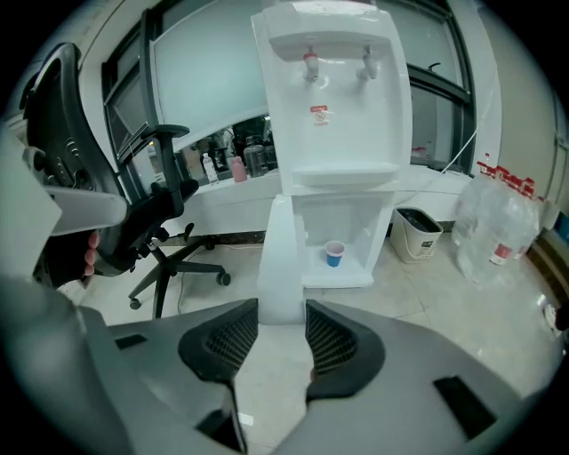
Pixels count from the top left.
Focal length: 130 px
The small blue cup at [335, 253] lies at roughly 48.3 centimetres from the camera.
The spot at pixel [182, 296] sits 56.1 centimetres from the camera.
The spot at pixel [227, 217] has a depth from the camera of 74.6 centimetres.
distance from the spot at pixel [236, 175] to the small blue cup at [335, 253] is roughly 63.6 centimetres
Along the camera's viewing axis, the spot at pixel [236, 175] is 68.6 centimetres out.
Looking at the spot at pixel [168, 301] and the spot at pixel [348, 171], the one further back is the spot at pixel [168, 301].
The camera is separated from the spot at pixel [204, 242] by 81.4 centimetres.
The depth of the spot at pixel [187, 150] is 92.1 centimetres.
